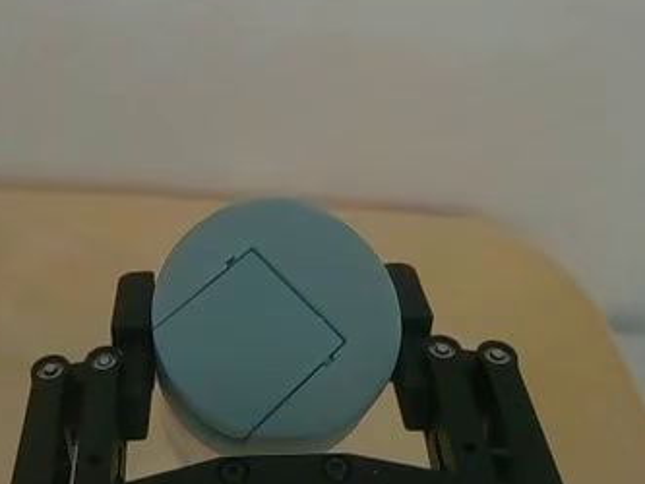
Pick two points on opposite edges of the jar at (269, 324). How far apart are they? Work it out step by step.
Real size ~ 4.9 cm
Edges: (152, 324), (399, 324)
Size in pixels = 399 - 152 = 247 px
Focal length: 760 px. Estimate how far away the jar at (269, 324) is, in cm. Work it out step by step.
Distance from the camera = focal length * real size / size in pixels = 760 * 4.9 / 247 = 15.1 cm
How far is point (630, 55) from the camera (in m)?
0.283
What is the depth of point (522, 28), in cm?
27.6
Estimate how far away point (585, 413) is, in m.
0.330
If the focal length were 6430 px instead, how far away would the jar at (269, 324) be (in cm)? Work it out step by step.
Distance from the camera = focal length * real size / size in pixels = 6430 * 4.9 / 247 = 127.6 cm
